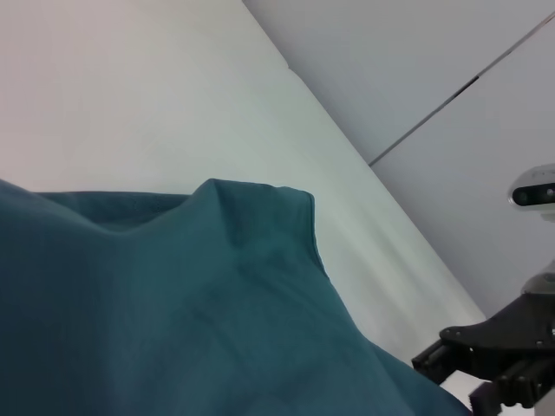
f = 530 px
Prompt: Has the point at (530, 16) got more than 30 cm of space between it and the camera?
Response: Yes

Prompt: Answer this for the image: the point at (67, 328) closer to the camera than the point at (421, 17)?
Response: Yes

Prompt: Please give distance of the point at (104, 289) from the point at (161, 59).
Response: 30.7 cm

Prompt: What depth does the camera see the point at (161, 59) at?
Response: 48.3 cm

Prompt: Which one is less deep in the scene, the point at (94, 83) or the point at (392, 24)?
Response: The point at (94, 83)

